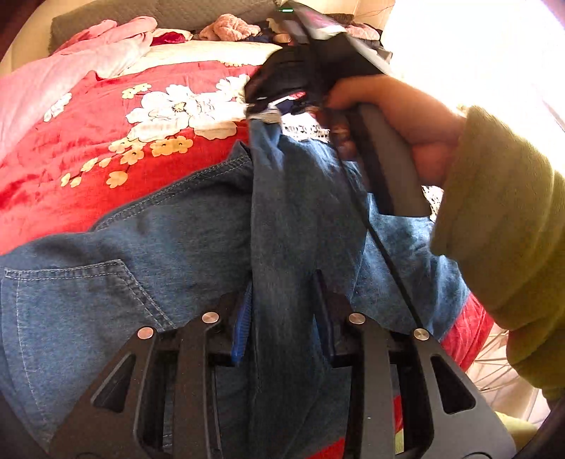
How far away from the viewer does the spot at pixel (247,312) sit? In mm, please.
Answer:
~91 millimetres
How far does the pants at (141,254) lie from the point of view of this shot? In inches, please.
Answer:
~3.5 inches
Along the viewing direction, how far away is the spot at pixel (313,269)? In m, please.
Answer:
~0.123 metres
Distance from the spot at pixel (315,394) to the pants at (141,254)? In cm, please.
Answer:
~11.5 centimetres
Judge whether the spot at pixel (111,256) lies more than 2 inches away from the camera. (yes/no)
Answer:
Yes
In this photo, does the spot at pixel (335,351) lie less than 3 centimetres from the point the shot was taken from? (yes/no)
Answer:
No
